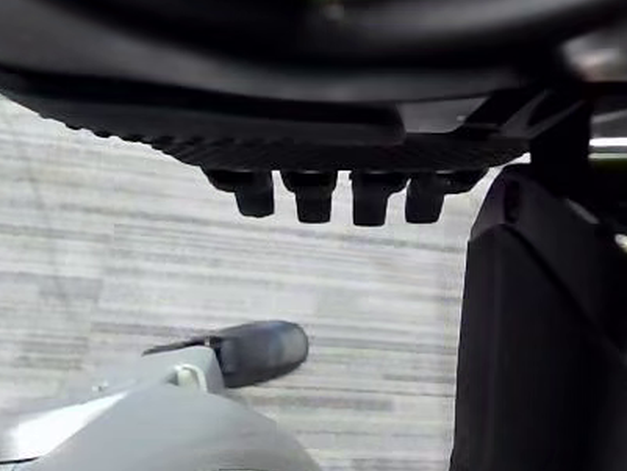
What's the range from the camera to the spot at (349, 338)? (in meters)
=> 0.603 meters from the camera.
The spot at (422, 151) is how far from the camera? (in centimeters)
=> About 7.3 centimeters from the camera.
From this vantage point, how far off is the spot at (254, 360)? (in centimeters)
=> The spot at (254, 360) sits about 52.6 centimeters away.
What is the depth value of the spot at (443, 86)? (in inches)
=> About 2.1 inches from the camera.
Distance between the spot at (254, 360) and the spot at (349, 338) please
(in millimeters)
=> Close to 138 millimeters.
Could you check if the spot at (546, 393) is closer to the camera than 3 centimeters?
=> No.
